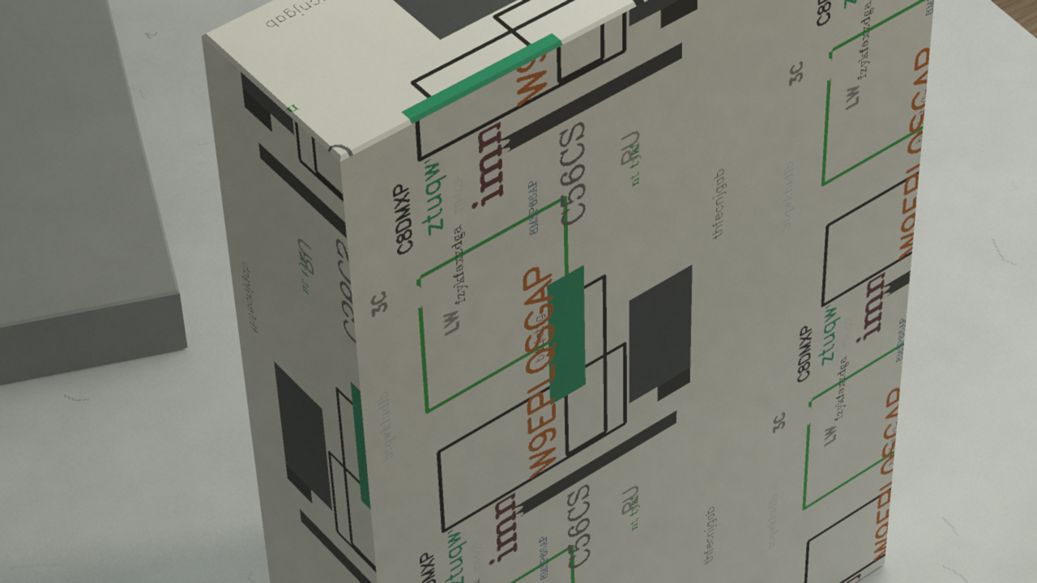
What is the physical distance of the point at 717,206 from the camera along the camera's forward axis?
0.75m

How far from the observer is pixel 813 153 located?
0.77 m

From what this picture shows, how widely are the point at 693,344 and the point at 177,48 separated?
35.3cm

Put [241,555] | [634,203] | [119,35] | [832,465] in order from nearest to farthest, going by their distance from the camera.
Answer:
[634,203] → [832,465] → [241,555] → [119,35]

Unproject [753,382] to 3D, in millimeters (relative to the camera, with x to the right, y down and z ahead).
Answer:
(60, 23, 808)

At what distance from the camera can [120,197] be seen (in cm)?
99.1

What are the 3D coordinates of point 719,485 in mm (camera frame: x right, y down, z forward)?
(52, 51, 826)

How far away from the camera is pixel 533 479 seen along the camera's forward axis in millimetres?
769

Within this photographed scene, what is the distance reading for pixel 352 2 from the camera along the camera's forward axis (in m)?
0.69

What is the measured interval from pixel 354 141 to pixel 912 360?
349 millimetres

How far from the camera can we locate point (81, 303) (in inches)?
37.72

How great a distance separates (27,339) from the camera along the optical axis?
0.96 meters

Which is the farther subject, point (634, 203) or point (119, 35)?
point (119, 35)

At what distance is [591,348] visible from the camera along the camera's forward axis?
0.75 m

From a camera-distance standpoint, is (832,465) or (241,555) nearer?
(832,465)

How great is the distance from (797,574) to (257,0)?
32.8 cm

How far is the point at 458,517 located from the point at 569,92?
0.12 meters

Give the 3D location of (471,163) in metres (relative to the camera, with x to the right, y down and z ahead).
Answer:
(-0.010, -0.028, 0.684)

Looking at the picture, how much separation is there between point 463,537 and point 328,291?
0.10 metres

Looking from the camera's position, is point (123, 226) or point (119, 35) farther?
point (119, 35)

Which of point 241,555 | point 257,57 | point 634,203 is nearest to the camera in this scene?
point 257,57

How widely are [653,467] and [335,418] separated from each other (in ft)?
0.36

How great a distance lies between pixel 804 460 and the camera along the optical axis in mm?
847
